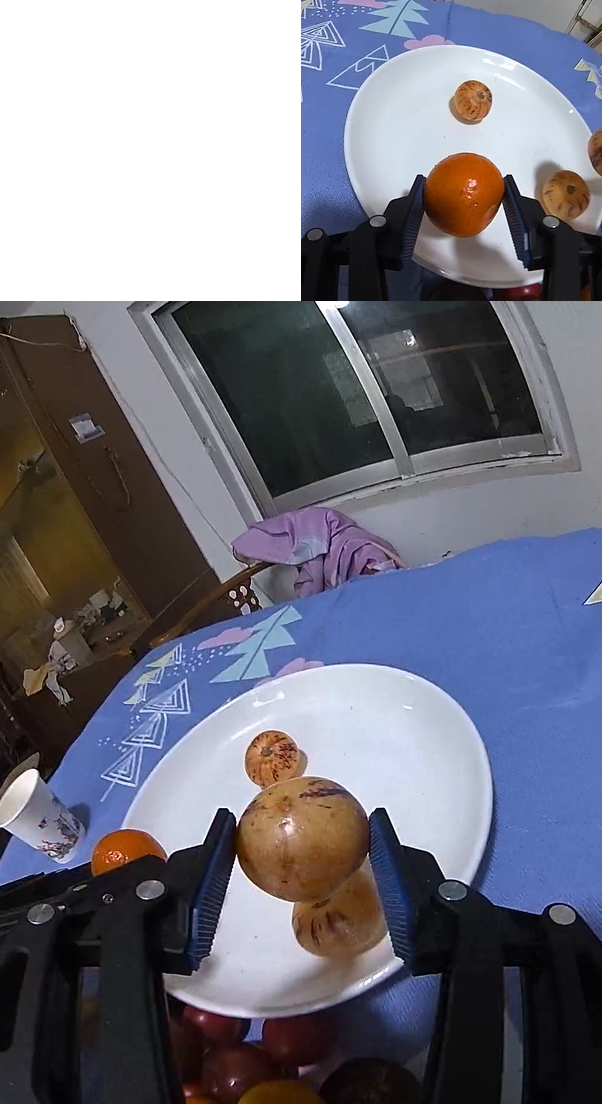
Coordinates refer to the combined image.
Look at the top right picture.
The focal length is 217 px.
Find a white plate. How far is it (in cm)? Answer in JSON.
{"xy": [404, 121], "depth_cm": 19.4}
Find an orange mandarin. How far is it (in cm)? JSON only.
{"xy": [463, 194], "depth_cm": 9.5}
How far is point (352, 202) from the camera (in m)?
0.14
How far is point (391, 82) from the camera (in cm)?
19.8
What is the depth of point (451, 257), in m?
0.12
